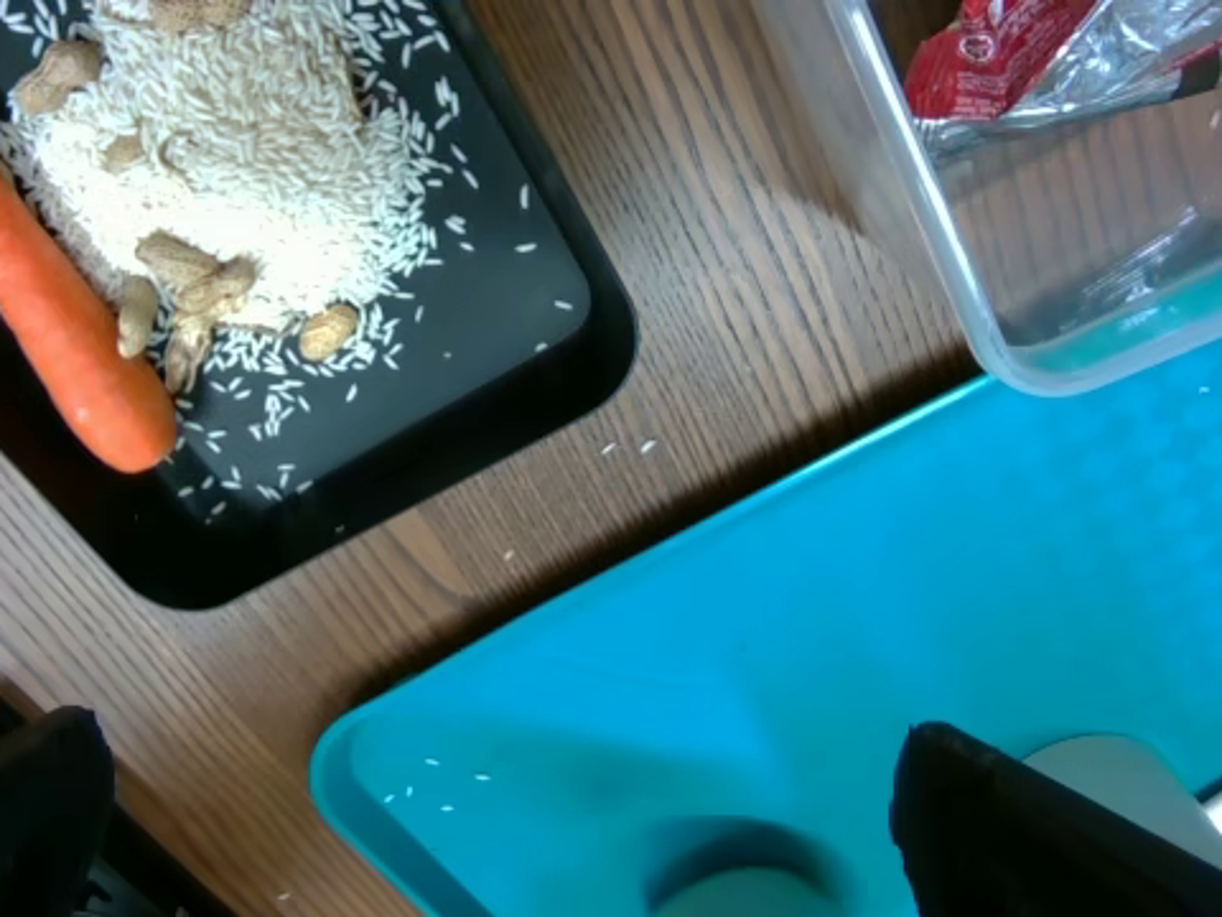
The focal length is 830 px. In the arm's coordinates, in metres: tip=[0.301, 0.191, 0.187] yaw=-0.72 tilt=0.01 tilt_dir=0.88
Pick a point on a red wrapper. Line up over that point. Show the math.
Red wrapper: at (999, 54)
Going straight down, the gripper lands at: (503, 311)
Error right in the picture ≈ 0.118 m
Error up in the picture ≈ 0.077 m
Picture right, in the arm's axes = (cos(yaw), sin(yaw)) = (cos(-0.72), sin(-0.72)) = (0.752, -0.659)
Picture up, in the arm's axes = (-sin(yaw), cos(yaw)) = (0.659, 0.752)
Move = error right · picture right + error up · picture up = 0.118 · (0.752, -0.659) + 0.077 · (0.659, 0.752) = (0.139, -0.020) m
New position = tip + move = (0.301, 0.191) + (0.139, -0.020) = (0.440, 0.171) m
Length of the move = √(0.139² + (-0.020)²) = 0.140 m
Lined up before the move (within 0.02 m)? 0.140 ≥ 0.02, so no
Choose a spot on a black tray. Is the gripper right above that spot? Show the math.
Black tray: at (540, 317)
Going straight down, the gripper lands at: (503, 311)
Error right in the picture ≈ 0.012 m
Error up in the picture ≈ -0.001 m
Picture right, in the arm's axes = (cos(yaw), sin(yaw)) = (cos(-0.72), sin(-0.72)) = (0.752, -0.659)
Picture up, in the arm's axes = (-sin(yaw), cos(yaw)) = (0.659, 0.752)
Move = error right · picture right + error up · picture up = 0.012 · (0.752, -0.659) + (-0.001) · (0.659, 0.752) = (0.008, -0.009) m
New position = tip + move = (0.301, 0.191) + (0.008, -0.009) = (0.309, 0.182) m
Length of the move = √(0.008² + (-0.009)²) = 0.012 m
Lined up (within 0.02 m)? 0.012 < 0.02, so yes
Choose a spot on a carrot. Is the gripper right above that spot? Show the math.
Carrot: at (21, 255)
Going straight down, the gripper lands at: (503, 311)
Error right in the picture ≈ -0.141 m
Error up in the picture ≈ 0.021 m
Picture right, in the arm's axes = (cos(yaw), sin(yaw)) = (cos(-0.72), sin(-0.72)) = (0.752, -0.659)
Picture up, in the arm's axes = (-sin(yaw), cos(yaw)) = (0.659, 0.752)
Move = error right · picture right + error up · picture up = -0.141 · (0.752, -0.659) + 0.021 · (0.659, 0.752) = (-0.092, 0.109) m
New position = tip + move = (0.301, 0.191) + (-0.092, 0.109) = (0.209, 0.300) m
Length of the move = √((-0.092)² + 0.109²) = 0.143 m
Lined up (within 0.02 m)? 0.143 ≥ 0.02, so no
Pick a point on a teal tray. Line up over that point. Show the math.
Teal tray: at (706, 666)
Going straight down, the gripper lands at: (503, 311)
Error right in the picture ≈ 0.082 m
Error up in the picture ≈ -0.144 m
Picture right, in the arm's axes = (cos(yaw), sin(yaw)) = (cos(-0.72), sin(-0.72)) = (0.752, -0.659)
Picture up, in the arm's axes = (-sin(yaw), cos(yaw)) = (0.659, 0.752)
Move = error right · picture right + error up · picture up = 0.082 · (0.752, -0.659) + (-0.144) · (0.659, 0.752) = (-0.033, -0.162) m
New position = tip + move = (0.301, 0.191) + (-0.033, -0.162) = (0.268, 0.029) m
Length of the move = √((-0.033)² + (-0.162)²) = 0.165 m
Lined up before the move (within 0.02 m)? 0.165 ≥ 0.02, so no
